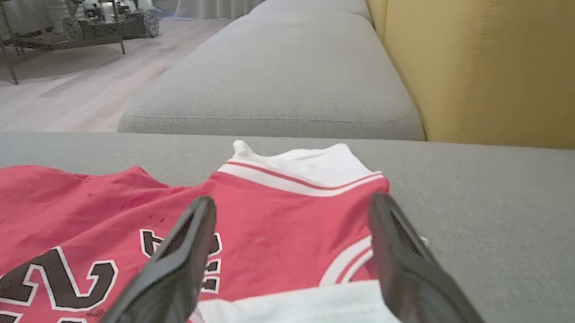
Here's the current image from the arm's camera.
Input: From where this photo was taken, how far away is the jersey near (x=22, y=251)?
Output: 28.2 centimetres.
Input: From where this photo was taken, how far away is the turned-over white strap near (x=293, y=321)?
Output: 20.1 centimetres.
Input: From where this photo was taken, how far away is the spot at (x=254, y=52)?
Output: 90.0 centimetres.
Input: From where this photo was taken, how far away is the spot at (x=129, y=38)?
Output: 299.2 centimetres.
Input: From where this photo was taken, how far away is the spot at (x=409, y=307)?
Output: 7.8 centimetres.
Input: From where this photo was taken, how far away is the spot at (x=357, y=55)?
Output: 92.5 centimetres.
